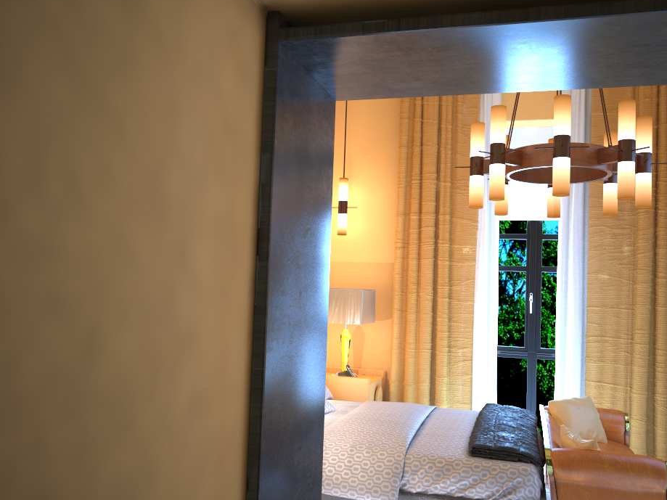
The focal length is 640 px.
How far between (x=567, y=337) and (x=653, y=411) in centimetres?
88

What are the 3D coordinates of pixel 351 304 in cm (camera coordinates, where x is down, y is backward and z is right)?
(46, -541, 15)

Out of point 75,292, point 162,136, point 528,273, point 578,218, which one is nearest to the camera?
point 75,292

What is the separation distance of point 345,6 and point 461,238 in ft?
13.4

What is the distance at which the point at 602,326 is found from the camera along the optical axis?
534 centimetres

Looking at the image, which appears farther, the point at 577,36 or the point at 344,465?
the point at 344,465

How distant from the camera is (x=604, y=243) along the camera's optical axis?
5370 millimetres

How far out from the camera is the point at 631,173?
339 cm

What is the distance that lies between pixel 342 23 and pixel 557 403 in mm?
3586

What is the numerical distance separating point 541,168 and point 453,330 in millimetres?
1999

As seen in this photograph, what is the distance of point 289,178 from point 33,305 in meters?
1.05

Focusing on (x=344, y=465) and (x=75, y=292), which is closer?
(x=75, y=292)

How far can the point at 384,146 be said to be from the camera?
20.2 feet

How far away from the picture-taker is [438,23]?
172 centimetres

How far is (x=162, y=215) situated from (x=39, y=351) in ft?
1.39

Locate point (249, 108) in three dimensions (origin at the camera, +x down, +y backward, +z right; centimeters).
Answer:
(-39, -177, -23)

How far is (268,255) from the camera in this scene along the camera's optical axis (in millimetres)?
1816

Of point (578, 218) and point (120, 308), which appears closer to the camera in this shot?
point (120, 308)

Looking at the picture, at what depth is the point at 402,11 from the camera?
6.02 feet

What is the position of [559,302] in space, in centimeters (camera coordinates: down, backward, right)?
(45, -549, 195)

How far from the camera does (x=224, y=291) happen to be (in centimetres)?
164

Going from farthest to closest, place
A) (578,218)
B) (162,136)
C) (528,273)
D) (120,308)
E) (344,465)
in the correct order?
1. (528,273)
2. (578,218)
3. (344,465)
4. (162,136)
5. (120,308)

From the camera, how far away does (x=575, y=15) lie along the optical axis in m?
1.62
